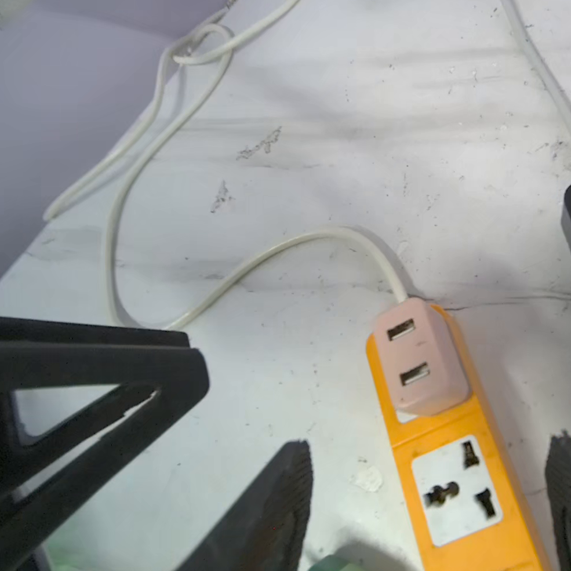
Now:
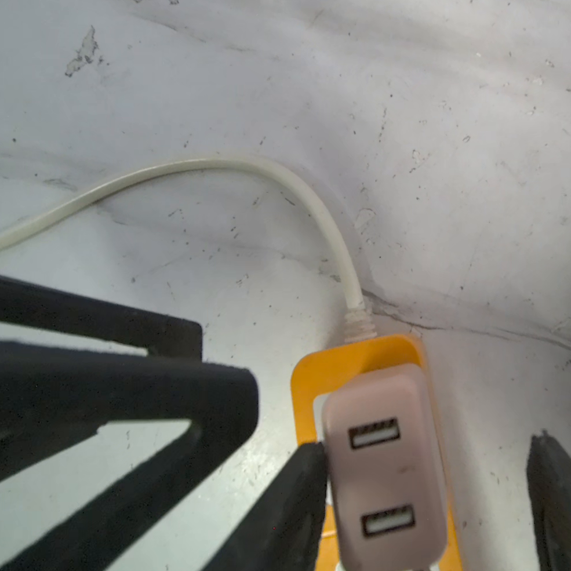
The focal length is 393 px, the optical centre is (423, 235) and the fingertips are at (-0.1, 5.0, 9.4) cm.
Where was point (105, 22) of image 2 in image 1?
[230, 175]
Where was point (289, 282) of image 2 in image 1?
[359, 301]
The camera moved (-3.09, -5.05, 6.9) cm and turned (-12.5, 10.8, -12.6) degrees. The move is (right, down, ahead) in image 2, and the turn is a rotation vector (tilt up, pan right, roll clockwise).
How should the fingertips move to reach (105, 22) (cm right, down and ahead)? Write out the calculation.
Same point in image 1: (230, 175)
Lens distortion: small
With the camera's turn undone = (230, 175) rotated by (12.5, -10.8, 12.6) degrees = (140, 9)
Parallax in x = 140 − 105 = 35 px
Pixels from centre = 140 − 423 = -283 px
Depth = (focal length × move right − pixels from centre × move ahead) / parallax = (393 × (-3.09) − (-283) × 6.9) / 35 = (-1214.37 − (-1952.7)) / 35 = 738.33 / 35 = 21.1 cm
Right of the camera ≈ -17.1 cm
Down from the camera ≈ -10.7 cm
From the fingertips = (right, down, depth) − fingertips = (-17.1, -10.7, 21.1) − (-0.1, 5.0, 9.4) = (-17.0, -15.7, 11.7) cm
Between the fingers? no
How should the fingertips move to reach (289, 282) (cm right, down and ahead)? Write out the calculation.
Same point in image 1: (359, 301)
Lens distortion: small
With the camera's turn undone = (359, 301) rotated by (12.5, -10.8, 12.6) degrees = (277, 192)
Parallax in y = 192 − 282 = -90 px
Pixels from centre = 192 − 235 = -43 px
Depth = (focal length × move down − pixels from centre × move ahead) / parallax = (393 × (-5.05) − (-43) × 6.9) / (-90) = (-1984.65 − (-296.7)) / (-90) = -1687.95 / (-90) = 18.8 cm
Right of the camera = (x − centre x) × depth / focal length = (289 − 423) × 18.8 / 393 = -6.4 cm
Down from the camera = (y − centre y) × depth / focal length = (282 − 235) × 18.8 / 393 = 2.2 cm
From the fingertips = (right, down, depth) − fingertips = (-6.4, 2.2, 18.8) − (-0.1, 5.0, 9.4) = (-6.3, -2.8, 9.4) cm
Between the fingers? no
